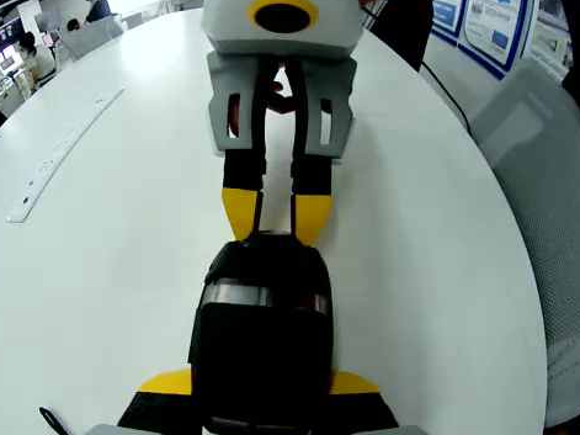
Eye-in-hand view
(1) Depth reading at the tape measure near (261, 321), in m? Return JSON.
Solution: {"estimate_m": 0.069}
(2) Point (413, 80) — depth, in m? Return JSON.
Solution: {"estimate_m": 0.429}
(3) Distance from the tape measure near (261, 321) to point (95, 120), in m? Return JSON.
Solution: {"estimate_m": 0.410}
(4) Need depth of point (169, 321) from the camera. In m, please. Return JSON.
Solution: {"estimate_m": 0.142}
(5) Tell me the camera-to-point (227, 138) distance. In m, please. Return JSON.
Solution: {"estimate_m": 0.141}
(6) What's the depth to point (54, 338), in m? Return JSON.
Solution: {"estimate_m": 0.119}
